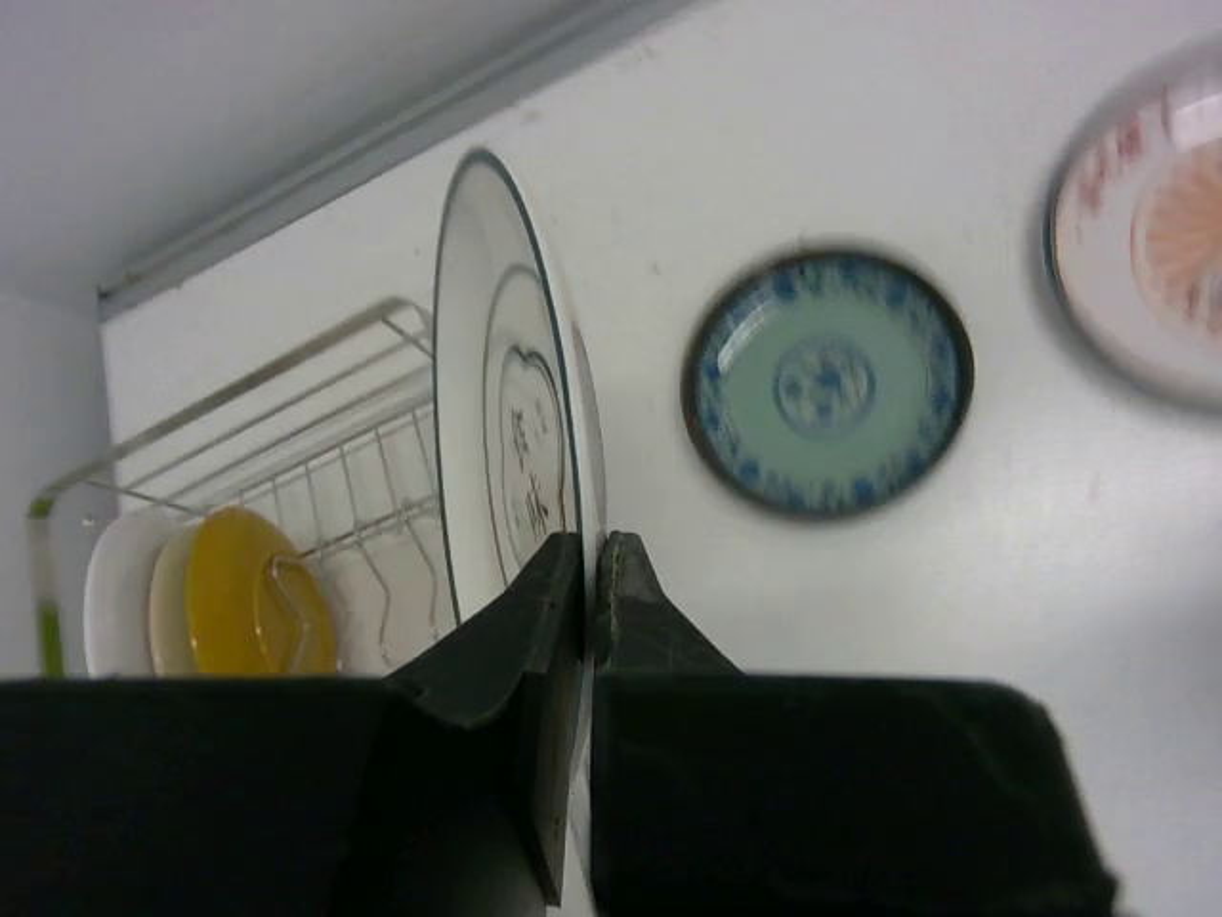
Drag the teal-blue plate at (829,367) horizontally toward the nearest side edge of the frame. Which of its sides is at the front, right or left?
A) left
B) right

B) right

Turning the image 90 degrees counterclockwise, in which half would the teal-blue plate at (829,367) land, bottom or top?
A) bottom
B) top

B) top

